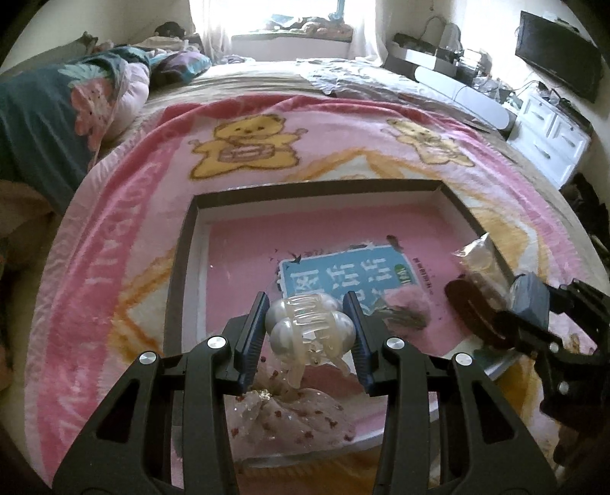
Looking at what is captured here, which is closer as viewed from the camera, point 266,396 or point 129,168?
point 266,396

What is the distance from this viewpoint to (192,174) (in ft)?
0.971

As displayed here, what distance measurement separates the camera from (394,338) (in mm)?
79

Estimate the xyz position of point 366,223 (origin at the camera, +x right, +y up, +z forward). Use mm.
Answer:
(67, 21, 249)

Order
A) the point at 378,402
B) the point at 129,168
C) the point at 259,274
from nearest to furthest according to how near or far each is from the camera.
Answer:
the point at 378,402 < the point at 259,274 < the point at 129,168

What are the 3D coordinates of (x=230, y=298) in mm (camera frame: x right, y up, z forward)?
(-61, -46, 185)

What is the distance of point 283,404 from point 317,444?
0.031 metres

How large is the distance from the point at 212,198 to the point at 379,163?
0.826 feet

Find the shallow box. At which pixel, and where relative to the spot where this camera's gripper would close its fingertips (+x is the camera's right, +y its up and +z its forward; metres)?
(183, 243), offset (-0.102, 0.034, 0.049)

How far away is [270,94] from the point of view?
474 mm

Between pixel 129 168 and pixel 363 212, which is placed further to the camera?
pixel 129 168

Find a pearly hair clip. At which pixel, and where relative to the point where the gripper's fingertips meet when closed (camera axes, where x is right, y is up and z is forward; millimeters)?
(310,328), offset (2, 3, -48)

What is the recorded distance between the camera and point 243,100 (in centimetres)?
44.8

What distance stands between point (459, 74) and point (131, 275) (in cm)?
258.0

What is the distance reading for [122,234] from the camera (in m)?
0.223

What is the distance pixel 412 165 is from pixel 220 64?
215.8cm

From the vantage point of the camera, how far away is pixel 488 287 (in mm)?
154

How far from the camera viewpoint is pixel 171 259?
20.7 centimetres

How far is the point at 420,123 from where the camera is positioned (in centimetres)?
50.4
